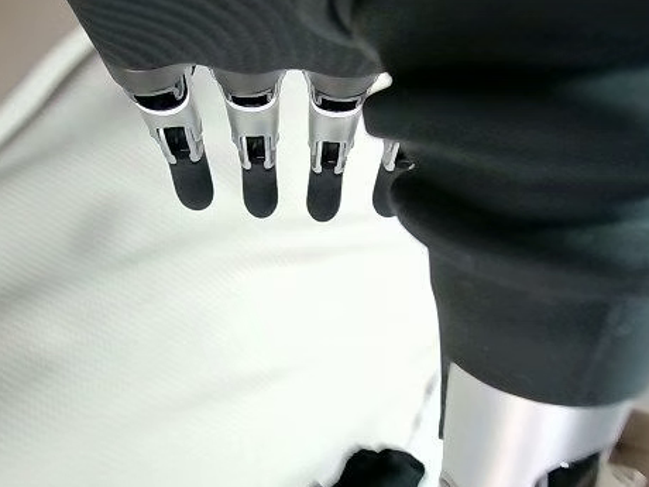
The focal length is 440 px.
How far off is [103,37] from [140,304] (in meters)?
0.196

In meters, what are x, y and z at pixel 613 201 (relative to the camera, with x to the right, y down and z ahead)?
(0.030, -0.004, 0.050)

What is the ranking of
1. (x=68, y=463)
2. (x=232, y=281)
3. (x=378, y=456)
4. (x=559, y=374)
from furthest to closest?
(x=378, y=456) > (x=232, y=281) > (x=68, y=463) > (x=559, y=374)

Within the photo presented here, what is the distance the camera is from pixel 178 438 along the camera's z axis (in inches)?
9.99

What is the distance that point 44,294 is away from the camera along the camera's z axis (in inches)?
9.72

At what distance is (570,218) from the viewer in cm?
5.2

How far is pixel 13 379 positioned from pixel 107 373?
0.047 meters

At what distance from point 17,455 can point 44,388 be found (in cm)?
3.5

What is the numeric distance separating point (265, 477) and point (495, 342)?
11.56 inches

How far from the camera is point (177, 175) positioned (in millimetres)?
163

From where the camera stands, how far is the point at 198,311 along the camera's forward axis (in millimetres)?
272

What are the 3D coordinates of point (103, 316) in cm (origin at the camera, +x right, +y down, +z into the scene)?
(-12.5, 4.2, 24.5)

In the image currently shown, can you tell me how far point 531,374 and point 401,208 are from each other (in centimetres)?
2.9

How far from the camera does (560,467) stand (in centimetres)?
6.7

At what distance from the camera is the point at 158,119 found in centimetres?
13.5

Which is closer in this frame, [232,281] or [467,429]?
[467,429]

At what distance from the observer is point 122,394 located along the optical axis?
0.238 metres

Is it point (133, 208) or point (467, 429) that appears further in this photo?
point (133, 208)

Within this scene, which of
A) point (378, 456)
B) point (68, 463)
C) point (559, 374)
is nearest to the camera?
point (559, 374)

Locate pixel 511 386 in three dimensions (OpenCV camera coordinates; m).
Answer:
(0.026, 0.020, 0.063)

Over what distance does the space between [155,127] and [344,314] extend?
25.6cm

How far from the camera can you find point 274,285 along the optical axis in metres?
0.311

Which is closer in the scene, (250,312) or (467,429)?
(467,429)
